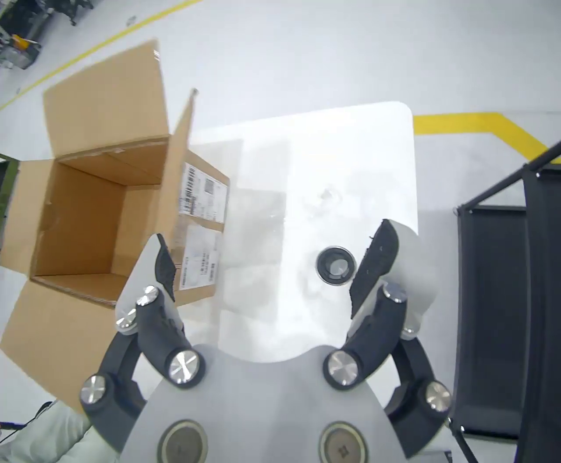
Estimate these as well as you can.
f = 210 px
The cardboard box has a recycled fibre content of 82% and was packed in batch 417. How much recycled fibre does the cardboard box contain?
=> 82%
Out of pixel [486, 158] and pixel [248, 163], which is closer in?
=> pixel [248, 163]
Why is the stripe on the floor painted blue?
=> The stripe on the floor is actually yellow, not blue.
How far back from the lens is the spot at [337, 266], in millimeters?
=> 274
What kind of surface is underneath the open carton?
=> It rests on a smooth white tabletop.
Pixel [369, 183] or pixel [300, 39]: which one is nearer the camera?
=> pixel [369, 183]
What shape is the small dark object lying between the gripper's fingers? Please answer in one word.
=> Round
